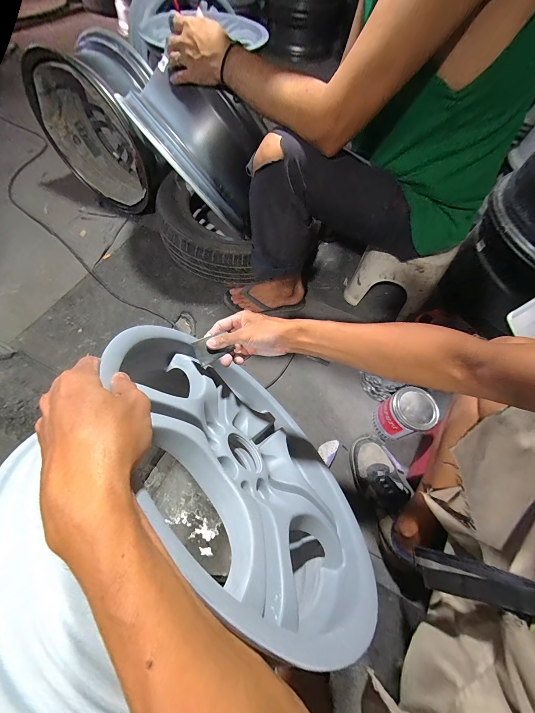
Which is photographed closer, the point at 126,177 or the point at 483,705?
the point at 483,705

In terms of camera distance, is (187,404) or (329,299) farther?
(329,299)

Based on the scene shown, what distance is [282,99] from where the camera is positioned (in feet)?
1.424

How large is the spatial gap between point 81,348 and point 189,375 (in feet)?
1.677

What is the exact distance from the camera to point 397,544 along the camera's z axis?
53.1 centimetres

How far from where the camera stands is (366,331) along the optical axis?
0.379m

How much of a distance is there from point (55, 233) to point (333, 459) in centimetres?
117.2

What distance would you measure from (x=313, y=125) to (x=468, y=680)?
29.53 inches

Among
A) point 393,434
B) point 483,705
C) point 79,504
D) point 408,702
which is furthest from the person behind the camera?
point 393,434

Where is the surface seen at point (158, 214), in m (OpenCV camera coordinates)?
(-0.328, -0.429, 0.820)

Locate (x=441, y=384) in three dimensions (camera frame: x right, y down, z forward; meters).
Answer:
(0.228, 0.036, 0.356)

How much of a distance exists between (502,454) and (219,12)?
153.6 centimetres

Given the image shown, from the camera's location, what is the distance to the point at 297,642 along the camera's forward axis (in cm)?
20.6

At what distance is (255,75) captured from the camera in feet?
1.460

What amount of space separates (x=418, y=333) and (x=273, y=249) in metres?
0.380

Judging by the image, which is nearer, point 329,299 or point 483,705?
point 483,705

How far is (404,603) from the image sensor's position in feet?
1.770

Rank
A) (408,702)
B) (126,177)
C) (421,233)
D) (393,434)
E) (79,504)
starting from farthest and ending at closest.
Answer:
(126,177), (393,434), (421,233), (408,702), (79,504)

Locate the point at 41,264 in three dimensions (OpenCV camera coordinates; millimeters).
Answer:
(-727, -296, 876)

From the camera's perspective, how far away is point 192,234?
761mm

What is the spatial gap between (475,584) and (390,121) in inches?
27.64

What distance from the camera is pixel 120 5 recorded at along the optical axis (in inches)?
62.73

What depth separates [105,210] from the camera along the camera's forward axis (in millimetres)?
1003
